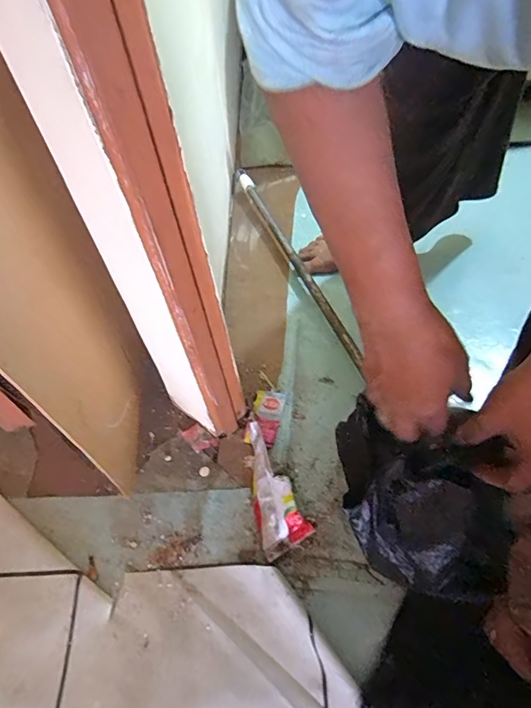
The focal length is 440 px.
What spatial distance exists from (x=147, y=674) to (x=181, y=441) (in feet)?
0.94

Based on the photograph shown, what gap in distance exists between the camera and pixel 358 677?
0.45 metres

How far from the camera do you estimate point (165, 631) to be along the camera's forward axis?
50.9 centimetres

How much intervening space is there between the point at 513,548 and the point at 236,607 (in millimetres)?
326

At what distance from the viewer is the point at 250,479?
611 millimetres

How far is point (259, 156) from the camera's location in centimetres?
115.2

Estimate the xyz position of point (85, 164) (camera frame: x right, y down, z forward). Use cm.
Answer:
(-15.6, -16.4, 37.9)

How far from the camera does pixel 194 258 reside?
40.1cm

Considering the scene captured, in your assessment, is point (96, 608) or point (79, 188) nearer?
point (79, 188)

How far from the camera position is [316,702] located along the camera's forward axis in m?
0.45

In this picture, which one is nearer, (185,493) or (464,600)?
(464,600)

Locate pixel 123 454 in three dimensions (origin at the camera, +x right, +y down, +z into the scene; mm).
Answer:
(-189, 134, 581)

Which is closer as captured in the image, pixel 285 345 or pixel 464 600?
pixel 464 600

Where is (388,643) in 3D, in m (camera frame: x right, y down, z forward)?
(0.135, 0.317, 0.479)

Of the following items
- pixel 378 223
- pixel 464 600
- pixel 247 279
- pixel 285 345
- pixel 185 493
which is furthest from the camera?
pixel 247 279

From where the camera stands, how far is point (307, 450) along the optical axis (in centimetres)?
63.3

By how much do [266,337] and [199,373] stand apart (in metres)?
0.26

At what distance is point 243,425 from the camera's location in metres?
0.66

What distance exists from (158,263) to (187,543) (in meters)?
0.37

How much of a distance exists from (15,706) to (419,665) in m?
0.44

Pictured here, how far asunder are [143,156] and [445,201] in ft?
2.04

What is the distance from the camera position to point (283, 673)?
473 mm

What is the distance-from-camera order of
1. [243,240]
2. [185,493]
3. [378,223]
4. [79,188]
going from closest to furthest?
[378,223] < [79,188] < [185,493] < [243,240]
